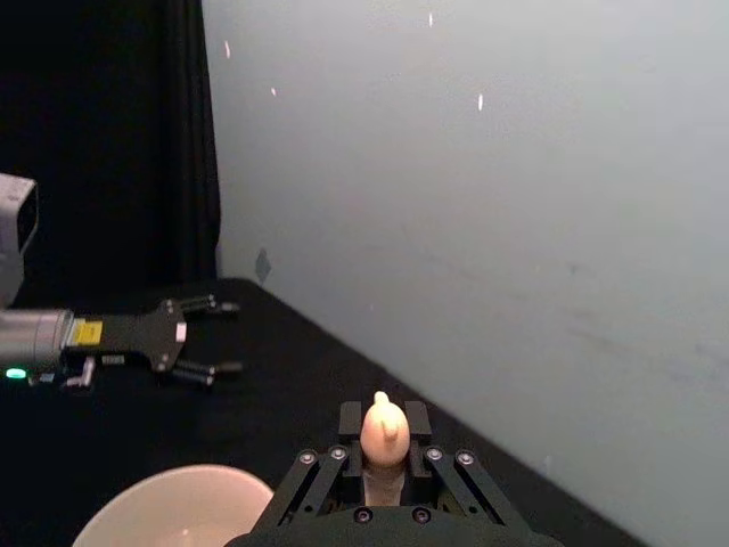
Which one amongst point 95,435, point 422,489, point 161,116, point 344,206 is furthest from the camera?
point 161,116

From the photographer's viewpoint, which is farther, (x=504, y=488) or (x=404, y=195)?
(x=404, y=195)

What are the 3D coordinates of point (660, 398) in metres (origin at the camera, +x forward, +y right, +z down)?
(0.365, 0.245, 0.102)

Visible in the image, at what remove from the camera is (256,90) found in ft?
2.61

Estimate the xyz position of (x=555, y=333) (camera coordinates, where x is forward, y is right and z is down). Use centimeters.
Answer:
(42.8, 18.5, 5.7)

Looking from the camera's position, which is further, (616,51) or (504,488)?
(504,488)

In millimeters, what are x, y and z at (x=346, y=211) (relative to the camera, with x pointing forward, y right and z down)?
(651, -22, -91)

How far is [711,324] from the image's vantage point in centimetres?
32.9

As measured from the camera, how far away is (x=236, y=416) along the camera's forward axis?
1.682 ft

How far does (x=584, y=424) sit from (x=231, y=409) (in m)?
0.38

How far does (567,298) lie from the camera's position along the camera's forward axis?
16.25 inches

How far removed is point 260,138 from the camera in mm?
816

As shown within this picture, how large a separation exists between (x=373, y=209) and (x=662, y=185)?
34.3 cm

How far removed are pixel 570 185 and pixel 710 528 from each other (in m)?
0.30

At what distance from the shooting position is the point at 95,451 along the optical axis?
17.47 inches

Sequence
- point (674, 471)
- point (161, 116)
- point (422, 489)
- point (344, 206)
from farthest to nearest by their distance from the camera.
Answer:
1. point (161, 116)
2. point (344, 206)
3. point (674, 471)
4. point (422, 489)

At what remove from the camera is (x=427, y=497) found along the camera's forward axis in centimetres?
13.4

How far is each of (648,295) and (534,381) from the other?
0.471 feet

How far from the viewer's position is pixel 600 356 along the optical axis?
397 mm

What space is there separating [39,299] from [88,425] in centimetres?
53.3

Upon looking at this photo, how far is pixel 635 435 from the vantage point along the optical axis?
386 millimetres

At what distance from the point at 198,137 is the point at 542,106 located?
0.76 metres

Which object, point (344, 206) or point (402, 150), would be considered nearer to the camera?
point (402, 150)
